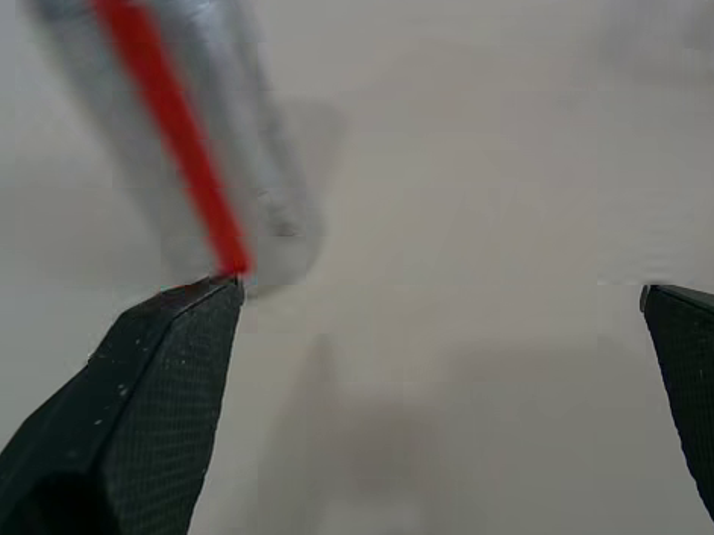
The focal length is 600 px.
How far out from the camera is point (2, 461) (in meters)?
0.061

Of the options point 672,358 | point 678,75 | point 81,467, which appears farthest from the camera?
point 678,75

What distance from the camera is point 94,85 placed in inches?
5.54

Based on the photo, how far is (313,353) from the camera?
0.169 meters

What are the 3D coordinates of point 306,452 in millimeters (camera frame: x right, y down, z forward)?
(-12, 45, 148)

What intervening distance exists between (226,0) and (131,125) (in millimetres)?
37

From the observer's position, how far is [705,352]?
0.260 ft

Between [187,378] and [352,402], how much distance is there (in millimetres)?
82

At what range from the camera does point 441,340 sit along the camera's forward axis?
16.5cm

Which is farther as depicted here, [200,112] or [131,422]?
[200,112]

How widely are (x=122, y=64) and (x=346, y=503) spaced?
4.38 inches

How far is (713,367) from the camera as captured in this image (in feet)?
0.251

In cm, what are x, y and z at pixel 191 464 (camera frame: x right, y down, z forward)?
(-2.1, 2.5, 7.9)

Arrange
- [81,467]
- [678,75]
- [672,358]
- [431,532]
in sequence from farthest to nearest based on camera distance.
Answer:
[678,75] > [431,532] > [672,358] > [81,467]

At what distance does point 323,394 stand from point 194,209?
0.199 feet

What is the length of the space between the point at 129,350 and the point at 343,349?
0.331ft

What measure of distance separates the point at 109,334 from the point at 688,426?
0.078 metres

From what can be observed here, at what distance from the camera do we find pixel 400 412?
152 millimetres

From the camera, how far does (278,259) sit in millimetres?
185

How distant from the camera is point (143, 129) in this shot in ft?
0.486

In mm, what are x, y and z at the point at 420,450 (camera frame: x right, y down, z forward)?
(15, 44, 144)

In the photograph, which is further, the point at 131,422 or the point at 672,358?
the point at 672,358

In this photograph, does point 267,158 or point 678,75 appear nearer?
point 267,158
